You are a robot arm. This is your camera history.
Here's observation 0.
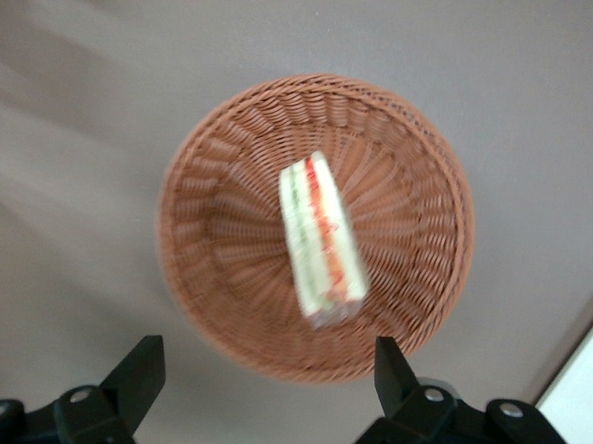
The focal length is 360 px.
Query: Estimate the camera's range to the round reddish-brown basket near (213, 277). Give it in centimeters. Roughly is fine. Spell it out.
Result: Thirty-eight centimetres
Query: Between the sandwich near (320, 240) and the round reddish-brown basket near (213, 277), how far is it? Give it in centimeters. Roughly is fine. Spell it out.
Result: Fifteen centimetres
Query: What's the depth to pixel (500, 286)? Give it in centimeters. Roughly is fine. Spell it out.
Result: Thirty-nine centimetres
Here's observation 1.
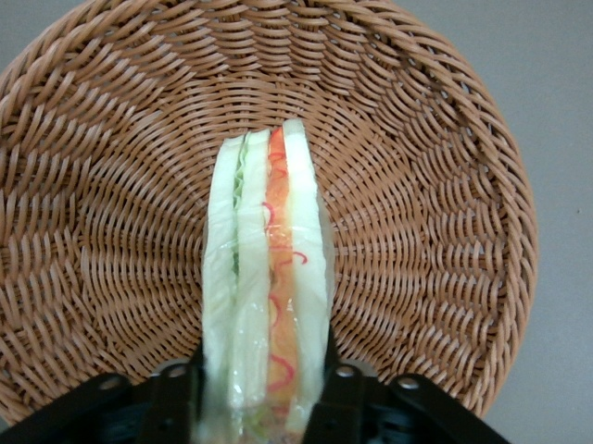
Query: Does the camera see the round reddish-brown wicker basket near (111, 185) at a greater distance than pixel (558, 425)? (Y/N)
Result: N
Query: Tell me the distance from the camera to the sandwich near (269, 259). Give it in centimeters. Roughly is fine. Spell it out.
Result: Fourteen centimetres
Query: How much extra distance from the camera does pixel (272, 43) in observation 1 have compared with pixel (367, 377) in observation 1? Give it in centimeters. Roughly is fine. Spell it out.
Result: Seven centimetres
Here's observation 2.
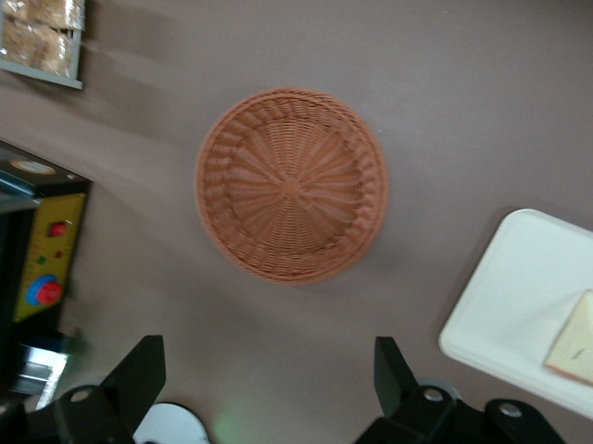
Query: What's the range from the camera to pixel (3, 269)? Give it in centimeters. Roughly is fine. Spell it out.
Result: Fifty-six centimetres
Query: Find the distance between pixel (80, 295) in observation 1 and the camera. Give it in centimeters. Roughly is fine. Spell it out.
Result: Twenty-two centimetres
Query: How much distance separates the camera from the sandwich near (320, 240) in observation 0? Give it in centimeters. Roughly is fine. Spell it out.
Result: Twenty-eight centimetres
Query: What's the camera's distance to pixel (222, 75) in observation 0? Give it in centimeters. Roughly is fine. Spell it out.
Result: Thirty-six centimetres
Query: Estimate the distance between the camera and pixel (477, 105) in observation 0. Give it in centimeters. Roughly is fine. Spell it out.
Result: Thirty-five centimetres
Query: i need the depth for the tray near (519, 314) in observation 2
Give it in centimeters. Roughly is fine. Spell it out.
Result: Fifty-six centimetres
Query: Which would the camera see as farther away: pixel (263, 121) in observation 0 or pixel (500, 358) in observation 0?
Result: Pixel (500, 358) in observation 0
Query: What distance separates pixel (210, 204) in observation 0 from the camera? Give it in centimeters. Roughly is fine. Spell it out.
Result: Thirty-seven centimetres
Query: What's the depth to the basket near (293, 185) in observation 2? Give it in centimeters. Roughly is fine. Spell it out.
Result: Fifty-eight centimetres
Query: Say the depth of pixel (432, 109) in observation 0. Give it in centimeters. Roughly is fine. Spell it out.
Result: Thirty-six centimetres
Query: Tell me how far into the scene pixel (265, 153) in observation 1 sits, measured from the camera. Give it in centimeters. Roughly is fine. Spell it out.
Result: Seventeen centimetres
